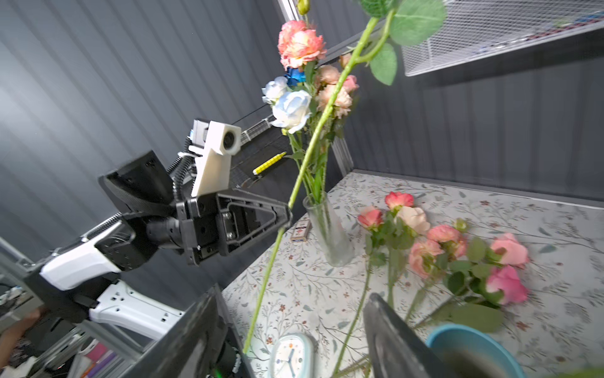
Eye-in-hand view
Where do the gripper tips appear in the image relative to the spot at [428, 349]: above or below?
Above

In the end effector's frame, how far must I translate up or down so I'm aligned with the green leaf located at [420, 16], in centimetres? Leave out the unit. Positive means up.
+11.9

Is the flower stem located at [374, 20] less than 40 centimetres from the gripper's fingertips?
Yes

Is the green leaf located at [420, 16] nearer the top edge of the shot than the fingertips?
Yes

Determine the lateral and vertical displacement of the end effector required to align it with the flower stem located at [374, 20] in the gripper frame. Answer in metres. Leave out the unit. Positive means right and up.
(+0.067, +0.120)

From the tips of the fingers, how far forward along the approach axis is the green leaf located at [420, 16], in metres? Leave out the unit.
0.116

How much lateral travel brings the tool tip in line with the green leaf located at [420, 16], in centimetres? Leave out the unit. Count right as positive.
+9.2

